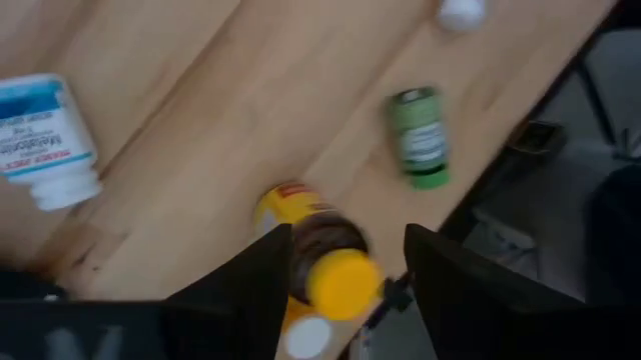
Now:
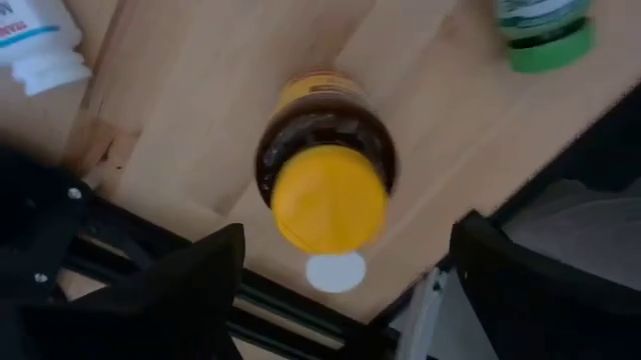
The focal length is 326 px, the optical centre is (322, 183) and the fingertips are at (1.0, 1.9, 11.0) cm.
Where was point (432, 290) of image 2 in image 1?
[363, 346]
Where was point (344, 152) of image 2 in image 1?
[351, 253]
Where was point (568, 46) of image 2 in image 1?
[439, 177]
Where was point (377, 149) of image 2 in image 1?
[356, 242]
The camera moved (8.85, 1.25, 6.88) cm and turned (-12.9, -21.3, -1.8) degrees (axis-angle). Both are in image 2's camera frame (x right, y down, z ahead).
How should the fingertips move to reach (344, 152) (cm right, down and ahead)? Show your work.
In image 1: (351, 253)
Lens distortion: small
Without the rotation = (351, 253) rotated by (12.9, 21.3, 1.8) degrees = (480, 184)
Parallax in x = 480 - 344 = 136 px
Pixels from centre = 480 - 322 = 158 px
Depth = (focal length * move right - pixels from centre * move ahead) / parallax = (326 * 8.85 - 158 * 6.88) / 136 = (2885.1 - 1087.04) / 136 = 1798.06 / 136 = 13.2 cm
Right of the camera = (x - centre x) * depth / focal length = (344 - 322) * 13.2 / 326 = 0.9 cm
Down from the camera = (y - centre y) * depth / focal length = (152 - 183) * 13.2 / 326 = -1.3 cm
Offset = (right, down, depth) - fingertips = (0.9, -1.3, 13.2) - (1.0, 1.9, 11.0) = (-0.1, -3.2, 2.2) cm
Between the fingers? no
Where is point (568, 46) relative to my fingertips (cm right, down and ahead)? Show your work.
In image 1: (439, 177)
Lens distortion: small
Without the rotation = (439, 177) rotated by (12.9, 21.3, 1.8) degrees = (616, 97)
Parallax in y = 97 - 46 = 51 px
Pixels from centre = 97 - 183 = -86 px
Depth = (focal length * move down - pixels from centre * move ahead) / parallax = (326 * 1.25 - (-86) * 6.88) / 51 = (407.5 - (-591.68)) / 51 = 999.18 / 51 = 19.6 cm
Right of the camera: about 15.0 cm
Down from the camera: about -8.4 cm
Offset = (right, down, depth) - fingertips = (15.0, -8.4, 19.6) - (1.0, 1.9, 11.0) = (14.0, -10.3, 8.6) cm
Between the fingers? no
